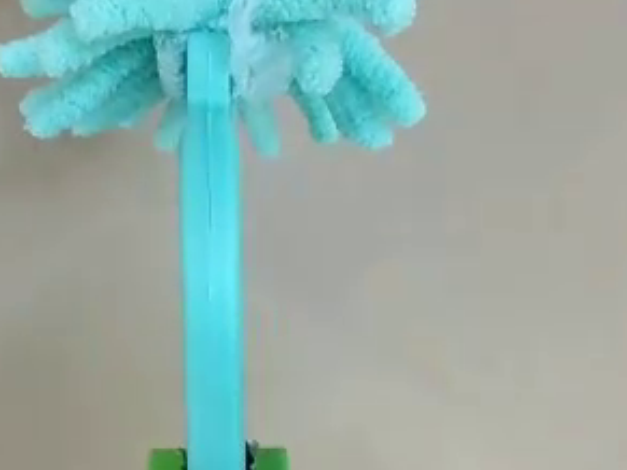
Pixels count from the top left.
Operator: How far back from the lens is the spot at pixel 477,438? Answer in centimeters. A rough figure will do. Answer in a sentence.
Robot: Measured from the camera, the spot at pixel 477,438 is 41 centimeters away.
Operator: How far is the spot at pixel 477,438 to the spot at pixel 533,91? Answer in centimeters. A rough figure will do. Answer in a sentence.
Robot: The actual distance between the spot at pixel 477,438 and the spot at pixel 533,91 is close to 19 centimeters.
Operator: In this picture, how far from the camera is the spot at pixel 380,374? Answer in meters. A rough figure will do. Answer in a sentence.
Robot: Along the camera's viewing axis, the spot at pixel 380,374 is 0.39 meters out.
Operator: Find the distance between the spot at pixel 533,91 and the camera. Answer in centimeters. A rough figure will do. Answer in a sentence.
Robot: From the lens, the spot at pixel 533,91 is about 41 centimeters away.
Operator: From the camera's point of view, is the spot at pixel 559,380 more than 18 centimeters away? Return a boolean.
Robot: true
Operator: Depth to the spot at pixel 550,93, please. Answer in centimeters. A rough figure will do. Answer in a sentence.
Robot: The spot at pixel 550,93 has a depth from the camera of 41 centimeters.
